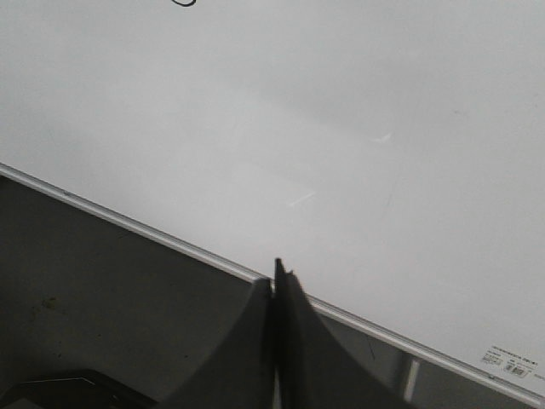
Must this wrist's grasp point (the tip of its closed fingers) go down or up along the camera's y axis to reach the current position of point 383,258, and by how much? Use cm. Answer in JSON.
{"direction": "down", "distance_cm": 3.2}

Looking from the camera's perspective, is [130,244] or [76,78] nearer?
[76,78]

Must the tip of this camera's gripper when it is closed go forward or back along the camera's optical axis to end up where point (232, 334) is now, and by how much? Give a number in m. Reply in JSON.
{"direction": "back", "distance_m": 0.033}

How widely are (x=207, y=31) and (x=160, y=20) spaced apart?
0.158ft

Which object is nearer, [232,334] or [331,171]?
[232,334]

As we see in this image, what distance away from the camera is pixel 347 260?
17.15 inches

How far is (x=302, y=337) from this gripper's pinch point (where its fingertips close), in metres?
0.04

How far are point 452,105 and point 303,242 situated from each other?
196 millimetres

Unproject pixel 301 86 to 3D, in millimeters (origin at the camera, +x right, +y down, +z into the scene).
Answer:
(28, -94, 363)

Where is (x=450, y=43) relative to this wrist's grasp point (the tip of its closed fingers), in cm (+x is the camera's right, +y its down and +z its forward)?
(13.0, -14.4, 19.5)

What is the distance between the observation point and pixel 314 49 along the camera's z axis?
345 millimetres

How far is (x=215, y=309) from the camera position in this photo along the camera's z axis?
3.736ft

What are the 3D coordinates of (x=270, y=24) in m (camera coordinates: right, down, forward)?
(0.000, -0.140, 0.347)

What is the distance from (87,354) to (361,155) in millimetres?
990

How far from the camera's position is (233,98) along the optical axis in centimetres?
39.1

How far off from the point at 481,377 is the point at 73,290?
102.5 cm

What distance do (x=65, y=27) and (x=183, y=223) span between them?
232mm

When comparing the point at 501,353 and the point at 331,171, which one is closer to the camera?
the point at 331,171

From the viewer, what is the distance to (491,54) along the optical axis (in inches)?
12.10

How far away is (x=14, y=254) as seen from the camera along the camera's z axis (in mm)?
1170

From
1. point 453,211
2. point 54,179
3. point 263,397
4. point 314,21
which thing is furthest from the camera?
point 54,179

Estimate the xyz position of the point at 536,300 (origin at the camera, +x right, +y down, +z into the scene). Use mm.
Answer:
(247, 98, 391)

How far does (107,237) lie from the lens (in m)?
1.20

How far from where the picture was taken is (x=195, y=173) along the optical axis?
0.45 meters

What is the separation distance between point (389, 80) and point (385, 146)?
0.06 m

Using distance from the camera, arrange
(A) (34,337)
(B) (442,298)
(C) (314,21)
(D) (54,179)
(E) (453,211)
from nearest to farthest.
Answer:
(C) (314,21) < (E) (453,211) < (B) (442,298) < (D) (54,179) < (A) (34,337)

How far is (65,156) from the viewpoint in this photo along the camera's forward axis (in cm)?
49.2
